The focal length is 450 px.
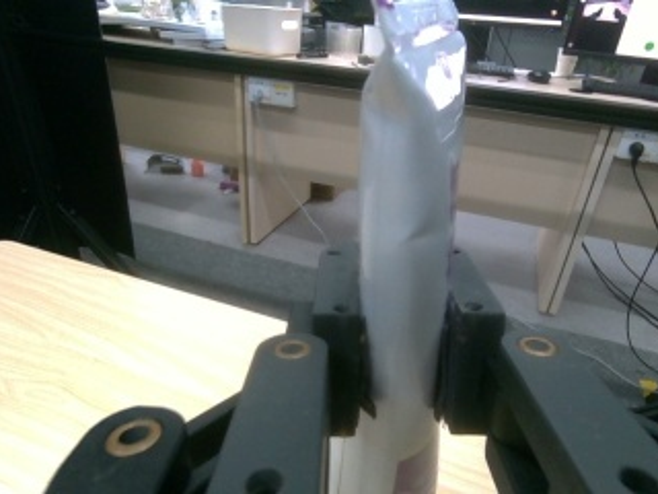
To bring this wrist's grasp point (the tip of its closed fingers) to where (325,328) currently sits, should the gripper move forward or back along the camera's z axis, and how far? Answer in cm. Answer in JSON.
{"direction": "back", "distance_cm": 3.6}

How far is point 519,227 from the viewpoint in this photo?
2166 millimetres

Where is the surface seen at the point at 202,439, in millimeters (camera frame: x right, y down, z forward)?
(-18, 28, 65)

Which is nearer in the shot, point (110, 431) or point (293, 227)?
point (110, 431)

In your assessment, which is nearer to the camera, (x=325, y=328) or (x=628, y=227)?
(x=325, y=328)

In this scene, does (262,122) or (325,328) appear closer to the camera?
(325,328)

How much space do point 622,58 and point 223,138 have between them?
140.1 centimetres

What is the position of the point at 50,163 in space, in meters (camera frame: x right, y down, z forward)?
(-0.839, -0.252, 1.380)

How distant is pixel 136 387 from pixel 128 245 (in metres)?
1.289

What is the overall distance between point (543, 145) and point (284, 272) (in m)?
0.995

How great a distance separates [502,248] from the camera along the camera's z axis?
1978mm

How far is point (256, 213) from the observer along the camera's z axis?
1823 millimetres

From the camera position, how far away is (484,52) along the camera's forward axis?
1802 mm

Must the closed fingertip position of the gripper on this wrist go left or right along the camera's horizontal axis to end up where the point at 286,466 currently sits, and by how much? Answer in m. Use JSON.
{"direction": "left", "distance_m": 0.019}

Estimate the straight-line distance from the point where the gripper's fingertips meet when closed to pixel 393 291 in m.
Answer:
0.041

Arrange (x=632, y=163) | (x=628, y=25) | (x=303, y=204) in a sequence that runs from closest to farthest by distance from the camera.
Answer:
(x=632, y=163)
(x=628, y=25)
(x=303, y=204)

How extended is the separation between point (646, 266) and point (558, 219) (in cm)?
74.2

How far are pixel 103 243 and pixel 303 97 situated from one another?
2.668 ft

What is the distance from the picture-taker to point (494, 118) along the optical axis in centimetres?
134.8

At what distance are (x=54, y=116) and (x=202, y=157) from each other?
1.768 ft

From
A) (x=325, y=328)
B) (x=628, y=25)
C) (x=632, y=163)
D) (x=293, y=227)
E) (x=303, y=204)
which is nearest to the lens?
(x=325, y=328)

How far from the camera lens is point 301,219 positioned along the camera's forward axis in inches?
82.83

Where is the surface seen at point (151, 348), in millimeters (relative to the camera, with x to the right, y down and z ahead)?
(-163, 94, 419)

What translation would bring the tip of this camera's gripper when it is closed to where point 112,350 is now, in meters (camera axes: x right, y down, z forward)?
(-0.211, 0.088, 0.304)

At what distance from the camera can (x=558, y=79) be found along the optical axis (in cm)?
149.3

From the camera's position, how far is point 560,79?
1.488 m

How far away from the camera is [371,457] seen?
0.083 m
